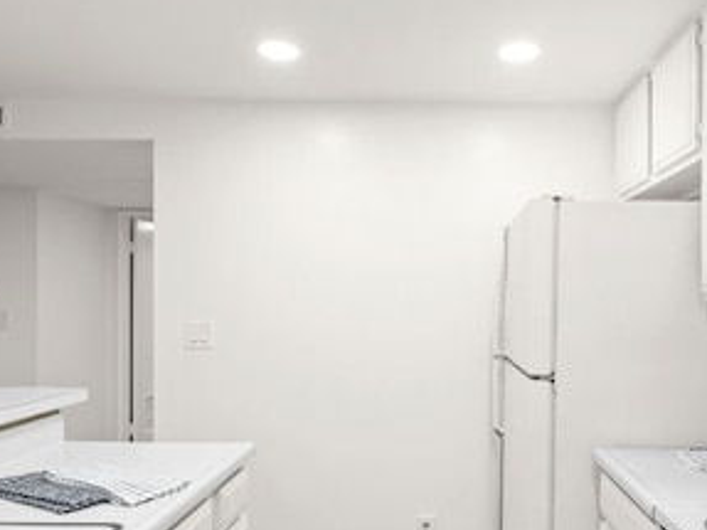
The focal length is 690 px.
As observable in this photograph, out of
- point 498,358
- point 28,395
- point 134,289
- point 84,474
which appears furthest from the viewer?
point 134,289

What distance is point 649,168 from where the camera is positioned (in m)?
2.69

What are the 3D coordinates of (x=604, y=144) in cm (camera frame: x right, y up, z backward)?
(124, 58, -329)

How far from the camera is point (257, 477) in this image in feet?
11.1

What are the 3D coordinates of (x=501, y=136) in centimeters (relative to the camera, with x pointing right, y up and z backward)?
(74, 62, -336)

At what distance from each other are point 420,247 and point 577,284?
1.29 m

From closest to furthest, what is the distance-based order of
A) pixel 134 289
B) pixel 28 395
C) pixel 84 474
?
1. pixel 84 474
2. pixel 28 395
3. pixel 134 289

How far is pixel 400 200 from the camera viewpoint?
3398mm

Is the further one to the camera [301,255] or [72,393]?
[301,255]

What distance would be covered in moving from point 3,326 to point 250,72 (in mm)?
2869

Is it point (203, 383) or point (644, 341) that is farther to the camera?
point (203, 383)

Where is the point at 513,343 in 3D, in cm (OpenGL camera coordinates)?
(62, -31, -256)

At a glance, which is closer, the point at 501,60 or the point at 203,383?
the point at 501,60

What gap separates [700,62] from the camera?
2222 mm

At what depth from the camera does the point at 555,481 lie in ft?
7.05

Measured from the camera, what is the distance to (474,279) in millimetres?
3320

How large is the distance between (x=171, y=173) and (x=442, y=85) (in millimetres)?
1391

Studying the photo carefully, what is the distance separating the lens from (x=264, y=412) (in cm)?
341

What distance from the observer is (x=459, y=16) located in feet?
7.97

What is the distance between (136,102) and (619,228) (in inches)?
97.6

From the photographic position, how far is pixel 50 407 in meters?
2.28

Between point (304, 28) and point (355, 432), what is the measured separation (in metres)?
1.85

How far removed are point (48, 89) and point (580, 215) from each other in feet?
8.53
